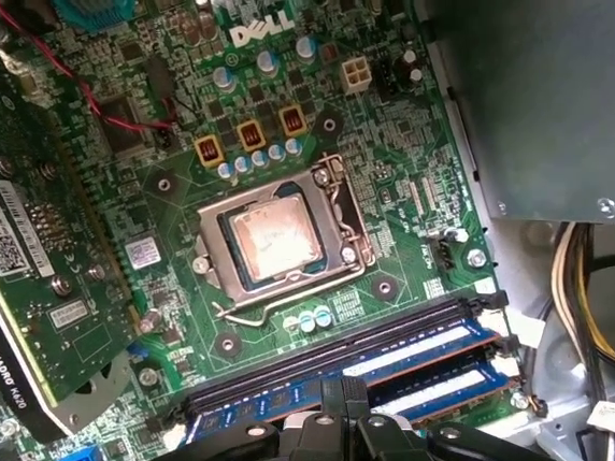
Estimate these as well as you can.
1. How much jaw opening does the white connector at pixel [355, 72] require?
Approximately 1.2 cm
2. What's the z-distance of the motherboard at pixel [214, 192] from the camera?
Approximately 18.2 cm
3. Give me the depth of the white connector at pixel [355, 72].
Approximately 16.6 cm
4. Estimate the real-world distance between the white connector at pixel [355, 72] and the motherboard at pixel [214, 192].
Approximately 7.5 cm
